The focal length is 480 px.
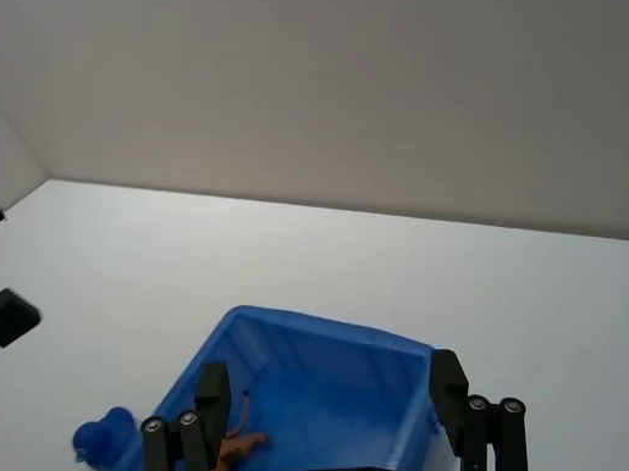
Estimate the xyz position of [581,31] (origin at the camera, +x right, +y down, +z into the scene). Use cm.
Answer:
(18.5, -14.1, 33.2)

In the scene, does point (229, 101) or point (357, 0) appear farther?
point (229, 101)

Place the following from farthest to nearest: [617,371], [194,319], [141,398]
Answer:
[194,319]
[141,398]
[617,371]

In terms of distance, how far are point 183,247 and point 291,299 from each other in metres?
0.20

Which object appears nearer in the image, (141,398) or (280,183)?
(141,398)

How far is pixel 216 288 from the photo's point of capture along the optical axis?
54.0 centimetres

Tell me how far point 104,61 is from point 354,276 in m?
0.44

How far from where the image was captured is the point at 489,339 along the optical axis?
385 mm

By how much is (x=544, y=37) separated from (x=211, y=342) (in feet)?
1.10

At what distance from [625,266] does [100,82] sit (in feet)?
2.15

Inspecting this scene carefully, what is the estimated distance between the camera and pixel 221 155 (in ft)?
2.10

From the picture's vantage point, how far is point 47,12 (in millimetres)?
618

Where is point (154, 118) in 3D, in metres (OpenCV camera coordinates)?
(-0.218, -0.159, 0.659)

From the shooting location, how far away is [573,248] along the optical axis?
42.5 centimetres

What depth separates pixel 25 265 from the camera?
2.337 feet

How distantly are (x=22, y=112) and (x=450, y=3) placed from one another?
783 mm

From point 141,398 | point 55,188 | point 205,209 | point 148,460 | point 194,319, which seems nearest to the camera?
point 148,460

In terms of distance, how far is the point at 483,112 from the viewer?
41.1cm

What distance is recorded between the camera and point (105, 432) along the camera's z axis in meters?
0.39

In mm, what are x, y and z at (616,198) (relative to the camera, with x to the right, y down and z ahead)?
(252, -31, 399)

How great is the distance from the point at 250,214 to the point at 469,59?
0.34 metres

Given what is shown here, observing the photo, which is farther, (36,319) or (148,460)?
(36,319)

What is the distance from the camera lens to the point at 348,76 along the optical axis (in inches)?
17.97
